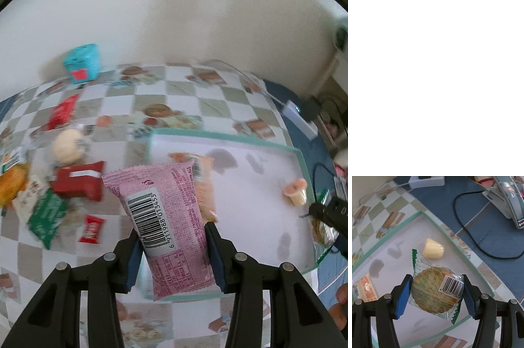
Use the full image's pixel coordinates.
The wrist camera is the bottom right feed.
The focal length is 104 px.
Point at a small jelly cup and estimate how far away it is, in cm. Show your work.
Location: (433, 249)
Edges: (424, 247), (444, 253)
Size in pixels = sqrt((444 - 424)^2 + (253 - 247)^2) = 21 px
Actual size: about 3.9 cm
Distance = focal length * actual size / size in pixels = 104 * 3.9 / 21 = 19.3 cm
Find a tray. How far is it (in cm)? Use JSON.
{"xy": [386, 238], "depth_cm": 22.4}
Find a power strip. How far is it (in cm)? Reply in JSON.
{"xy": [427, 179], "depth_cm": 27.0}
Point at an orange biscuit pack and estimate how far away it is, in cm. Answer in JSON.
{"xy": [365, 287], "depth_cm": 18.4}
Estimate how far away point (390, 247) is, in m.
0.24
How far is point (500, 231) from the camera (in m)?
0.21
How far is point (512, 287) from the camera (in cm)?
16.0
